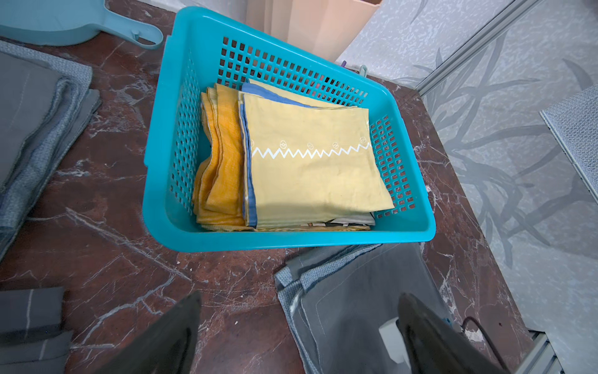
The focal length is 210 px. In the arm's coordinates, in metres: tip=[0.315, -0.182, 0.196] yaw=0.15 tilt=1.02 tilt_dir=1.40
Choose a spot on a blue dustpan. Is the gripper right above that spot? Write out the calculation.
Blue dustpan: at (69, 18)
Spot straight below the gripper: (225, 302)
Error right in the picture ≈ -0.241 m
Error up in the picture ≈ 0.299 m
Picture right, in the arm's axes = (cos(yaw), sin(yaw)) = (cos(0.15), sin(0.15)) = (0.989, 0.149)
Picture up, in the arm's axes = (-sin(yaw), cos(yaw)) = (-0.149, 0.989)
Move = error right * picture right + error up * picture up = -0.241 * (0.989, 0.149) + 0.299 * (-0.149, 0.989) = (-0.283, 0.260) m
New position = tip + move = (0.315, -0.182) + (-0.283, 0.260) = (0.032, 0.078) m
Length of the move = sqrt((-0.283)^2 + 0.260^2) = 0.384 m
Lined up (within 0.02 m)? 0.384 >= 0.02, so no
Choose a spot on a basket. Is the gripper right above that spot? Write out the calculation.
Basket: at (215, 50)
Spot straight below the gripper: (225, 302)
Error right in the picture ≈ -0.069 m
Error up in the picture ≈ 0.276 m
Picture right, in the arm's axes = (cos(yaw), sin(yaw)) = (cos(0.15), sin(0.15)) = (0.989, 0.149)
Picture up, in the arm's axes = (-sin(yaw), cos(yaw)) = (-0.149, 0.989)
Move = error right * picture right + error up * picture up = -0.069 * (0.989, 0.149) + 0.276 * (-0.149, 0.989) = (-0.109, 0.263) m
New position = tip + move = (0.315, -0.182) + (-0.109, 0.263) = (0.206, 0.081) m
Length of the move = sqrt((-0.109)^2 + 0.263^2) = 0.285 m
Lined up (within 0.02 m)? 0.285 >= 0.02, so no
